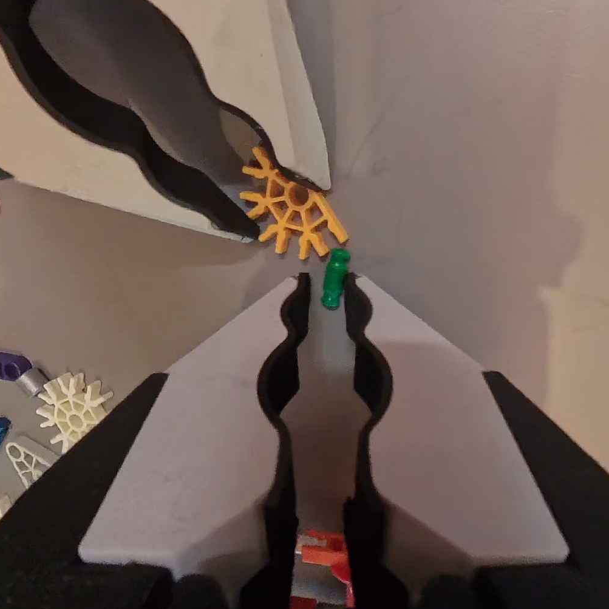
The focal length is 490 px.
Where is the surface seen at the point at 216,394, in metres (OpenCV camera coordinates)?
(-0.016, 0.017, 0.089)

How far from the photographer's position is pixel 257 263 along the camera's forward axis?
0.164 m

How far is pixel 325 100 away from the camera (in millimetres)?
144

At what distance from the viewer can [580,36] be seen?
0.394ft

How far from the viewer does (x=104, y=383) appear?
19.8cm

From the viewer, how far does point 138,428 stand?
0.082 metres

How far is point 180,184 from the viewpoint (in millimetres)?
128

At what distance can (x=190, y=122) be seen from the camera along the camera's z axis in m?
0.158

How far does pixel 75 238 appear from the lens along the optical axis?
0.183 metres

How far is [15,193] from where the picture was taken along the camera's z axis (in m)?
0.186

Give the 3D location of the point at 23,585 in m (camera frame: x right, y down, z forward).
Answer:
(-0.034, 0.034, 0.060)
